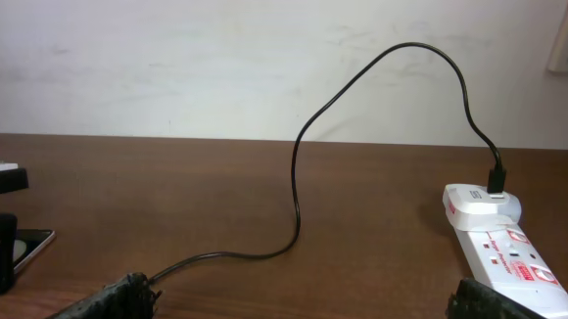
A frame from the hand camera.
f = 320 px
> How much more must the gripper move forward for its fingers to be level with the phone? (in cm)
23.1
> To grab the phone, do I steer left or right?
left
